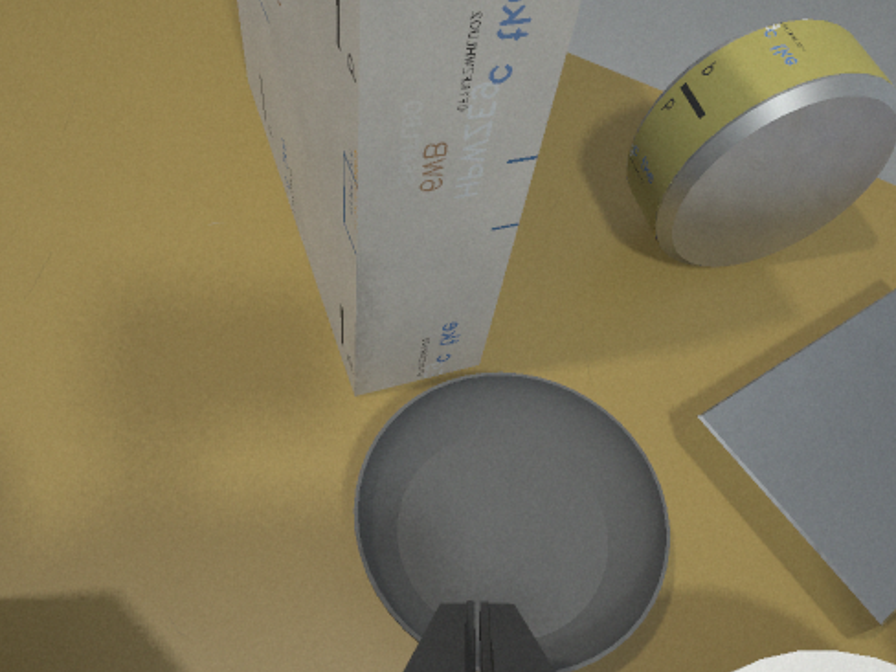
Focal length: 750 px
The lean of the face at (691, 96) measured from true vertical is 35°.
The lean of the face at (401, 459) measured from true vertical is 44°.
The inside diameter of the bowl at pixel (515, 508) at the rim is 8.3 centimetres.
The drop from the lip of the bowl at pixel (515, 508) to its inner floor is 1.7 centimetres.
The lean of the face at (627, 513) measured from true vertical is 43°.
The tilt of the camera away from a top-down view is 35°.
